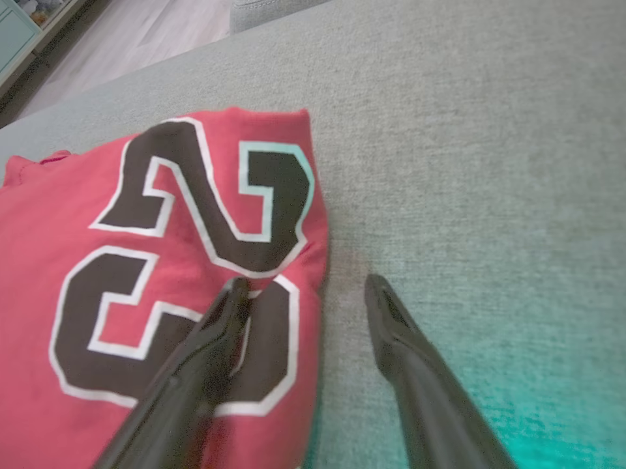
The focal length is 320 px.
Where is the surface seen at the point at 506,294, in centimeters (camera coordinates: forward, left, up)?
(8.7, -5.2, -1.6)

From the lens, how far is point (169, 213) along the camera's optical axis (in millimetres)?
103

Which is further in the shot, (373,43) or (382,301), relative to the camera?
(373,43)

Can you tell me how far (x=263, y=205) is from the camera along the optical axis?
0.325 feet

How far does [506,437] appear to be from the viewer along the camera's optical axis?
0.071m

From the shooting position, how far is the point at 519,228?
9.5cm

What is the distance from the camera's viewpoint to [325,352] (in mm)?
95

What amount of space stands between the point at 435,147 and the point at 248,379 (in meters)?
0.101

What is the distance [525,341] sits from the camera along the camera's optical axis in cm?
8.0

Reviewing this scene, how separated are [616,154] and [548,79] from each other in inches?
1.63

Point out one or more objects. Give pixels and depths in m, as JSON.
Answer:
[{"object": "garment", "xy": [12, 274], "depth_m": 0.118}]

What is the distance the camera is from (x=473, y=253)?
0.096 meters

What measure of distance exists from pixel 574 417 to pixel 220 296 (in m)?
0.092

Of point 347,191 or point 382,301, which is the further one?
point 347,191

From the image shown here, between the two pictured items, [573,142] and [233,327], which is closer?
[233,327]

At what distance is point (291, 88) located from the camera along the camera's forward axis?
7.13 inches

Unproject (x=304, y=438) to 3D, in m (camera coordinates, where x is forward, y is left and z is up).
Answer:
(0.079, 0.002, -0.053)

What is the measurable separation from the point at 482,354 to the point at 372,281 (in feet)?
0.112
